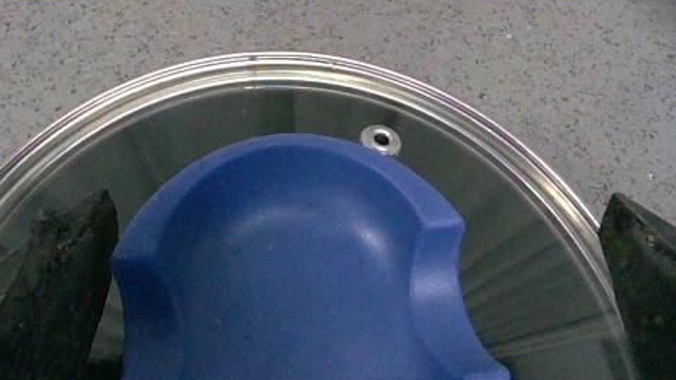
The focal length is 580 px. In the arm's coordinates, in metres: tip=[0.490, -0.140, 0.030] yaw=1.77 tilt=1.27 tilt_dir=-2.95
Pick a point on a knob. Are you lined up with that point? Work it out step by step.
Knob: pixel (301, 302)
Spot straight below the gripper: (357, 213)
Error right in the image ~ -0.010 m
Error up in the image ~ -0.018 m
Image right, in the arm's axes = (cos(yaw), sin(yaw)) = (cos(1.77), sin(1.77)) = (-0.198, 0.980)
Image up, in the arm's axes = (-sin(yaw), cos(yaw)) = (-0.980, -0.198)
Move = error right * image right + error up * image up = -0.010 * (-0.198, 0.980) + (-0.018) * (-0.980, -0.198) = (0.020, -0.006) m
Target = tip + move = (0.490, -0.140) + (0.020, -0.006) = (0.510, -0.146) m
Distance to move = sqrt(0.020**2 + (-0.006)**2) = 0.021 m
Lined up (within 0.02 m)? 0.021 >= 0.02, so no
